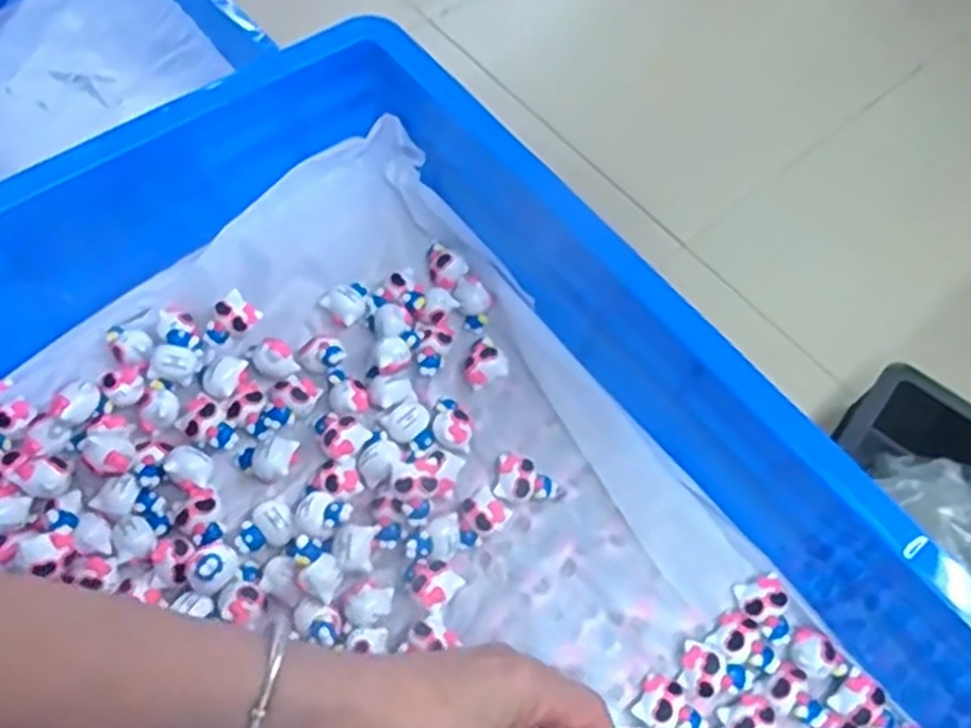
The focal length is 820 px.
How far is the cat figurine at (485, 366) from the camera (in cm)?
49.6
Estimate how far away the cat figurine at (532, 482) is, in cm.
46.8
